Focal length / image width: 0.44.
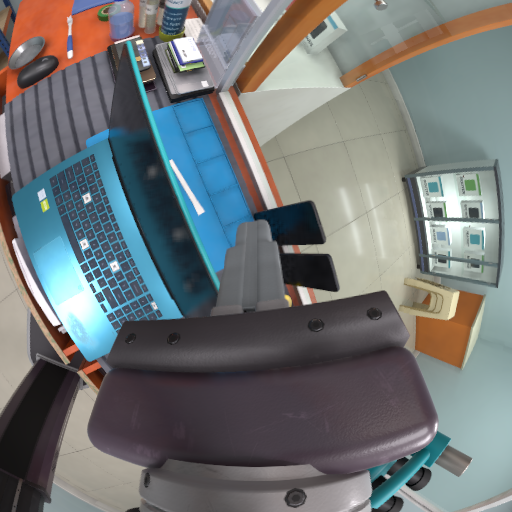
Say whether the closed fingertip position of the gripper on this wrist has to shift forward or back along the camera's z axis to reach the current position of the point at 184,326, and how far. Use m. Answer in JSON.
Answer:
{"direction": "back", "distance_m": 0.085}

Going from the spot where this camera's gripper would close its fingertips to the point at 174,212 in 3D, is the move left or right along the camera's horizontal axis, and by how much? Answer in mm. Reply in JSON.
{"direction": "left", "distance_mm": 69}

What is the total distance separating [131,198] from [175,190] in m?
0.198

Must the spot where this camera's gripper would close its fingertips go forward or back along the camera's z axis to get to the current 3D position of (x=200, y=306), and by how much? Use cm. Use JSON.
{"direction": "forward", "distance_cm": 10.1}

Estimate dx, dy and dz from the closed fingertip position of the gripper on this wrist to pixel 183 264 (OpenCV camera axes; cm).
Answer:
(-7.6, 2.0, 7.4)

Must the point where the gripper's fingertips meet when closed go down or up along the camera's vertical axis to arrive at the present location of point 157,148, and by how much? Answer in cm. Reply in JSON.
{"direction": "up", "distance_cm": 7.4}

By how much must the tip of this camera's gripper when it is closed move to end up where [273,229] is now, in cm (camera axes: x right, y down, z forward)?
(3.3, -3.9, 27.3)

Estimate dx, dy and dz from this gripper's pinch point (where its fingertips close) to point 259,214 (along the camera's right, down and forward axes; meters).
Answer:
(0.007, -0.070, 0.284)

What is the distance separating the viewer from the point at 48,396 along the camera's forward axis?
478 millimetres

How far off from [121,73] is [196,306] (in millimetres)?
288

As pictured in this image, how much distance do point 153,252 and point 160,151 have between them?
8.49 inches

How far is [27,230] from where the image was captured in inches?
10.12

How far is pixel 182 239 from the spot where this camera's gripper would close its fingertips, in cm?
7.8

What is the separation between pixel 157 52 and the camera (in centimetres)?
30.5

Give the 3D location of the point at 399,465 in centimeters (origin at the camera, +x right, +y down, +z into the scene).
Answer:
(19.6, 28.6, 16.5)

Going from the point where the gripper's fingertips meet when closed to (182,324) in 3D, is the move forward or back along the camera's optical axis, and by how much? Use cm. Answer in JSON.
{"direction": "back", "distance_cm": 8.5}

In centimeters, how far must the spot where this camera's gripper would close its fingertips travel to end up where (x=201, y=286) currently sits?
9.0

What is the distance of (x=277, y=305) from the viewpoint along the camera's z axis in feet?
0.261

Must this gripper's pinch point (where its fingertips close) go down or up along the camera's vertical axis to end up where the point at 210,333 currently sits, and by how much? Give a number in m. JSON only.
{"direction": "down", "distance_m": 0.035}

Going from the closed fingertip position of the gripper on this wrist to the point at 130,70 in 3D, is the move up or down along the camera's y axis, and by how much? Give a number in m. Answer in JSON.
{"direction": "up", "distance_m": 0.157}
